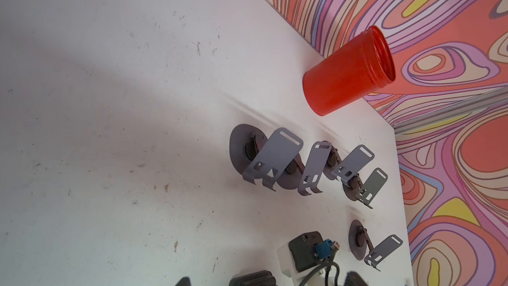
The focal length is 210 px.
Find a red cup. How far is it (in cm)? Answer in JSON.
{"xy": [356, 71], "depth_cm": 38.9}
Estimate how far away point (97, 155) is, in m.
0.209
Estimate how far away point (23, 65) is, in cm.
18.7
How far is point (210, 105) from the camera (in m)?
0.305
